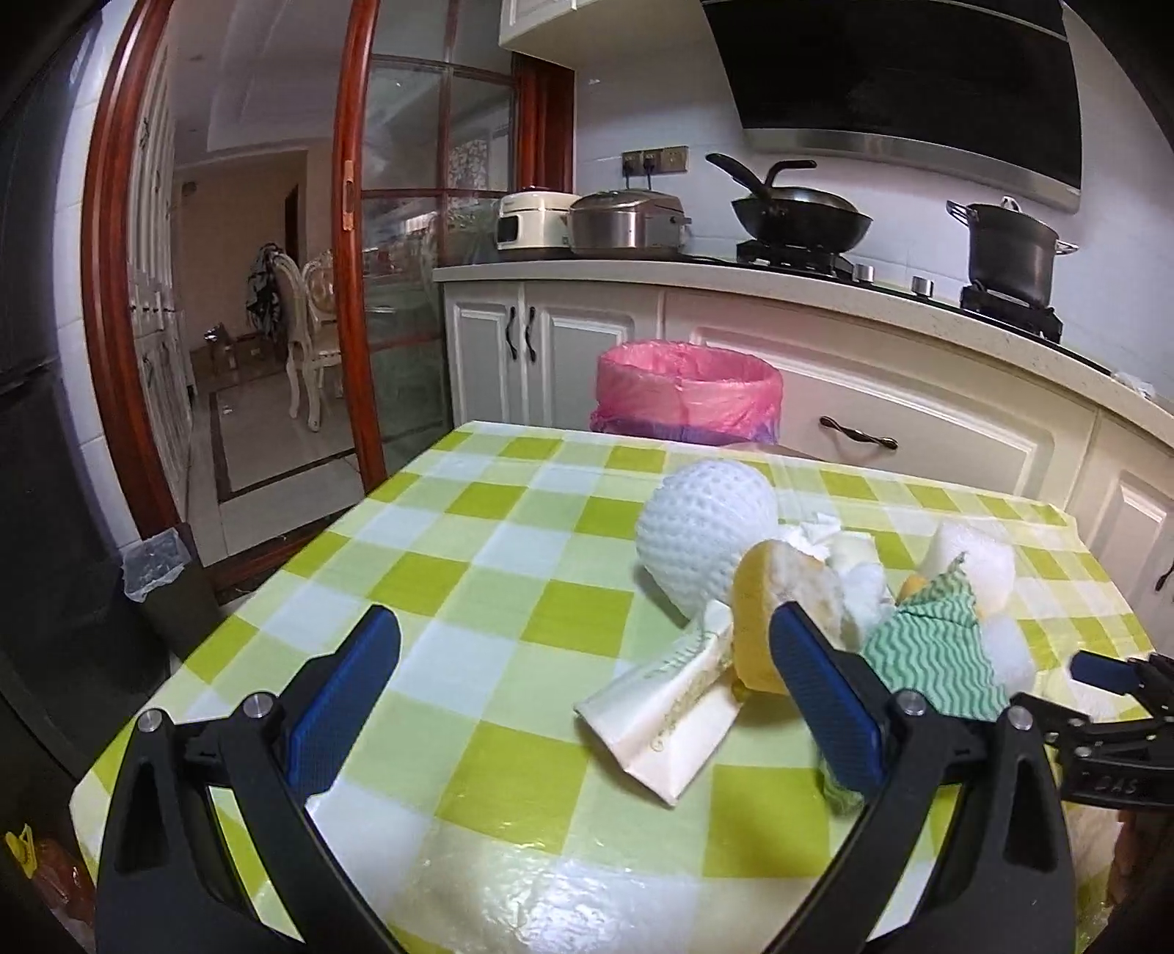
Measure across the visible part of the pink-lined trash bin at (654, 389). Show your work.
Real size ≈ 23.0 cm
Edges: (596, 382), (781, 403)
Size in the image = √((781 - 596)² + (403 - 382)²) = 186 px
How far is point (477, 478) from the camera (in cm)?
41.8
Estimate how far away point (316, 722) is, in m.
0.065
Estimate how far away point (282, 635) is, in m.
0.229
